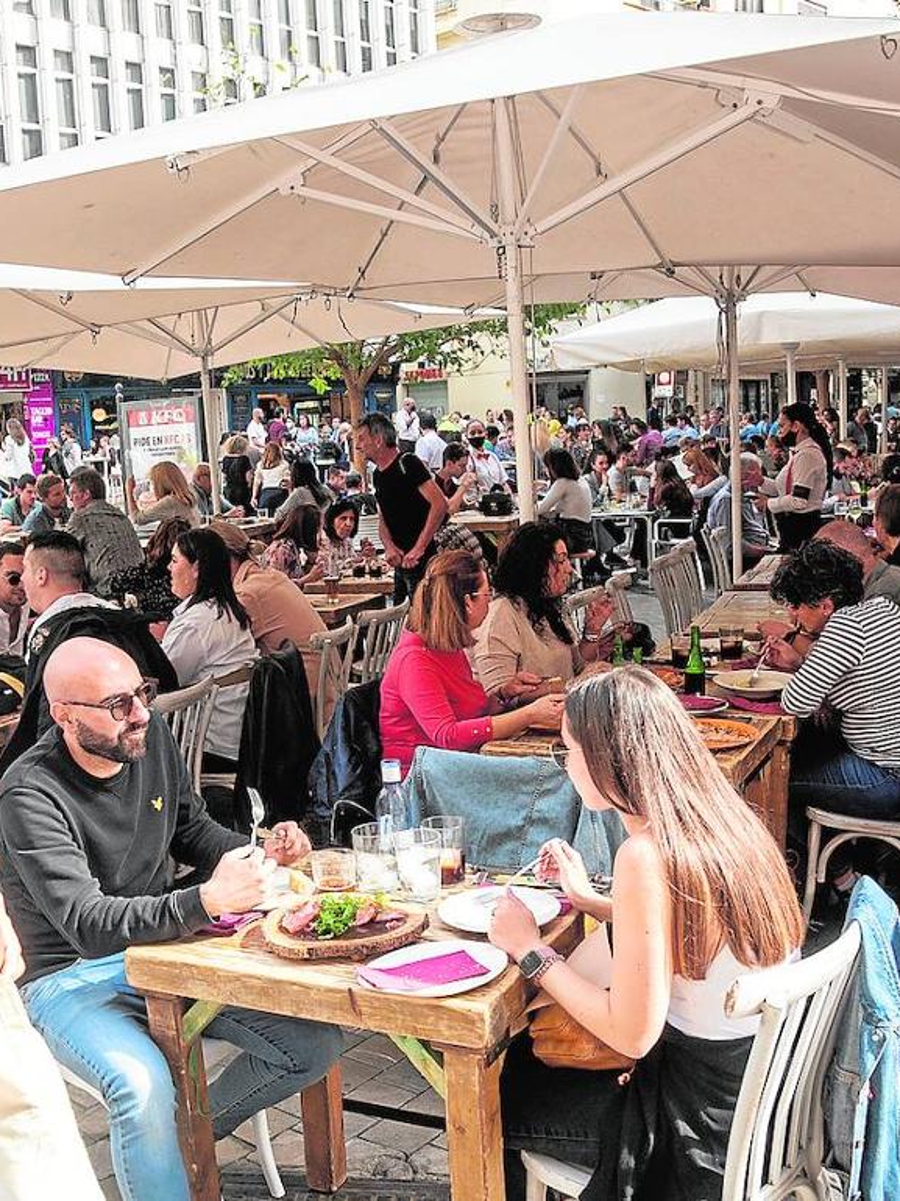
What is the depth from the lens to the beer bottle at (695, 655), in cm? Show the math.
Edges: (695, 624), (695, 695)
Real span across the line of sight ≈ 28.5 cm
Apparent span = 695 - 624 = 71 px
Focal length ≈ 1390 px
Distance from the camera = focal length * real span / apparent span = 1390 * 28.5 / 71 = 558.0 cm
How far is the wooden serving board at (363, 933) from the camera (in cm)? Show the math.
Edges: (252, 931), (425, 928)
Real span across the line of sight ≈ 37.0 cm
Apparent span = sqrt((425 - 252)^2 + (931 - 928)^2) = 173 px
Distance from the camera = focal length * real span / apparent span = 1390 * 37.0 / 173 = 297.3 cm
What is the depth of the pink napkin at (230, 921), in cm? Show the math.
Edges: (198, 931), (259, 919)
Real span across the line of sight ≈ 14.4 cm
Apparent span = sqrt((259 - 198)^2 + (931 - 919)^2) = 62 px
Distance from the camera = focal length * real span / apparent span = 1390 * 14.4 / 62 = 322.8 cm
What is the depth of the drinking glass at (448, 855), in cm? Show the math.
Edges: (437, 815), (460, 882)
Real span across the line of sight ≈ 17.4 cm
Apparent span = sqrt((460 - 437)^2 + (882 - 815)^2) = 71 px
Distance from the camera = focal length * real span / apparent span = 1390 * 17.4 / 71 = 340.6 cm
